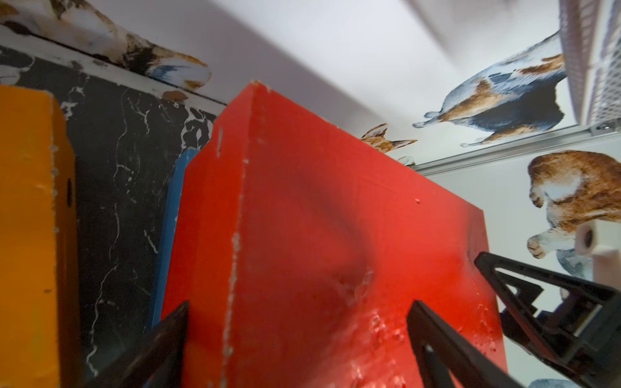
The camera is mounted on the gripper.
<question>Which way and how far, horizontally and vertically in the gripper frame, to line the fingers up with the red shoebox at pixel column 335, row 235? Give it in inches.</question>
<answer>Right: 0.6 in / up: 1.0 in.</answer>
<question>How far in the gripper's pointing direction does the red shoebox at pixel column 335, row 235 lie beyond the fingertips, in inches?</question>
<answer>0.7 in.</answer>
